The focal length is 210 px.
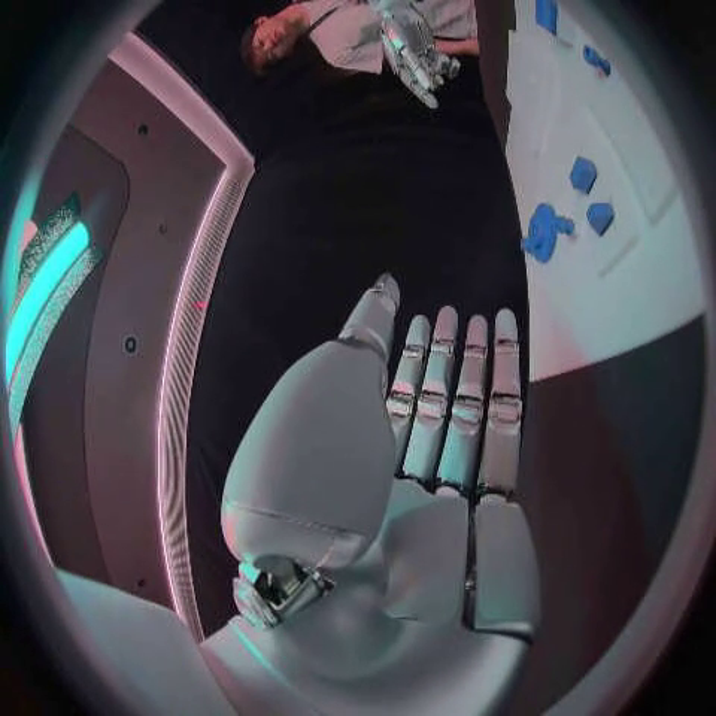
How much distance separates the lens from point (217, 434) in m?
0.82

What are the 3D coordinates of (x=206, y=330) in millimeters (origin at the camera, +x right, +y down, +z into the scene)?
(-951, -133, 1040)

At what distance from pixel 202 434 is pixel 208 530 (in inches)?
16.56

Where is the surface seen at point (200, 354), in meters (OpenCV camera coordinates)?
(-0.985, -0.014, 1.023)

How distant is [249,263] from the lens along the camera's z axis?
0.95 meters

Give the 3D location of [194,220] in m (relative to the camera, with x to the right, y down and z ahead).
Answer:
(-1.120, -0.749, 0.972)

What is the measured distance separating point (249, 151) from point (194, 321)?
4.015ft

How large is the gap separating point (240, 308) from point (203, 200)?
0.85 meters

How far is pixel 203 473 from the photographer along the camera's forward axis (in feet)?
2.66

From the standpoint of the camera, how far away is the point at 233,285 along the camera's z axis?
0.98 m

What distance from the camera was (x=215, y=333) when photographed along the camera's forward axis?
0.98 m

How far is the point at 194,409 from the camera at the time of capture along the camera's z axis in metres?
0.94

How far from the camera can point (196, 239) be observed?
1.01 metres

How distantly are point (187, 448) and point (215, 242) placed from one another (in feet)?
3.69

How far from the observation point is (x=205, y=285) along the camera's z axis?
43.38 inches

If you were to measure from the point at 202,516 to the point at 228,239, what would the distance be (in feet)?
4.69

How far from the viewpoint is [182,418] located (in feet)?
3.13
